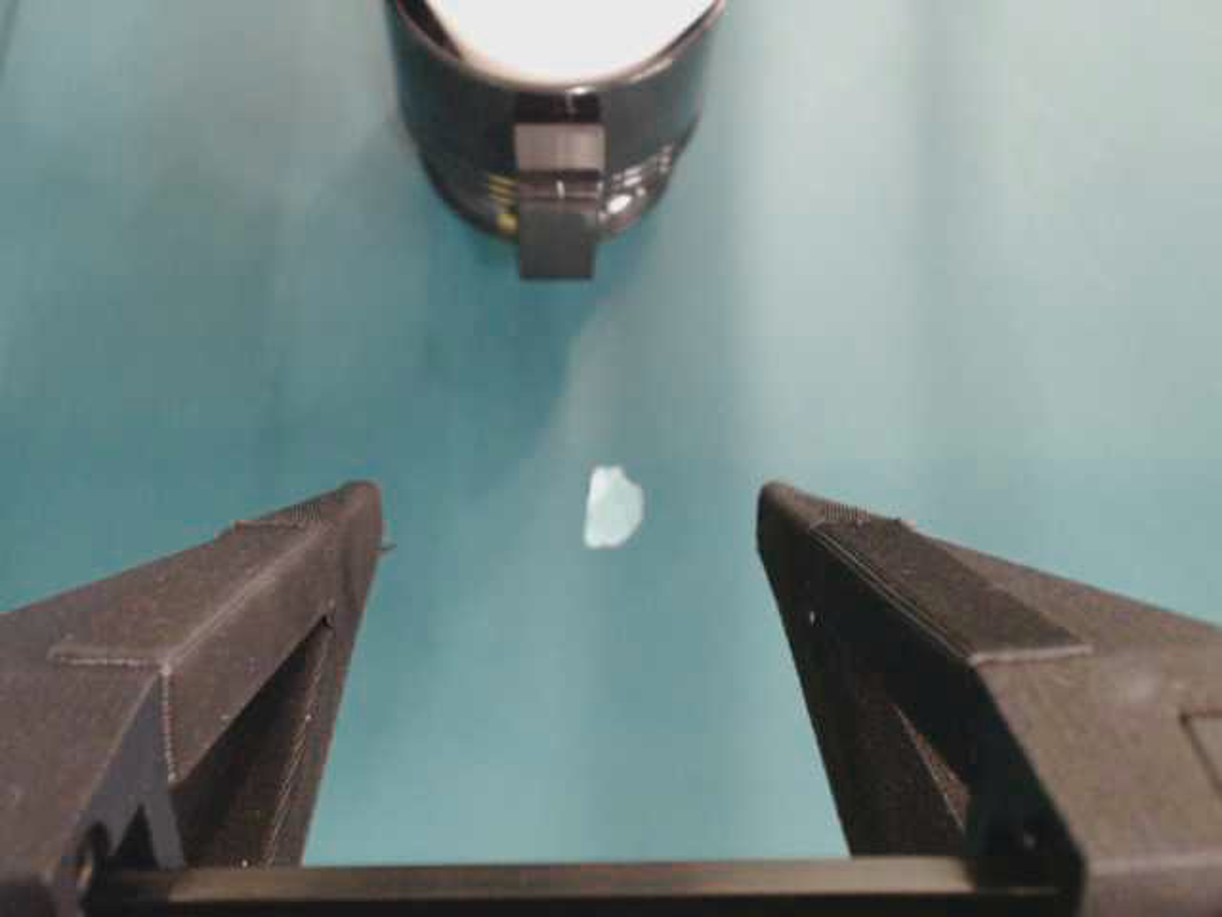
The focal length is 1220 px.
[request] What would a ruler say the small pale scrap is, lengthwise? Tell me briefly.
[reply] around 1.9 centimetres
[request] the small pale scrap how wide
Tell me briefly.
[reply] About 1.3 centimetres across.
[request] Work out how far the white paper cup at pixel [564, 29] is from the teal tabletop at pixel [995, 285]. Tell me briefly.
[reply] 12.8 centimetres
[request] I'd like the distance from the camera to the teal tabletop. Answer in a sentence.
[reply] I'd say 28.7 centimetres.
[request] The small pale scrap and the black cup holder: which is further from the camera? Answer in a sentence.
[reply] I think the small pale scrap.
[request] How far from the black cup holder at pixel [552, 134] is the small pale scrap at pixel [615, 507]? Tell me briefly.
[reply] Somewhere around 8.4 centimetres.
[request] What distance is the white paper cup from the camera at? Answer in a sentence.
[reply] The depth is 21.7 centimetres.
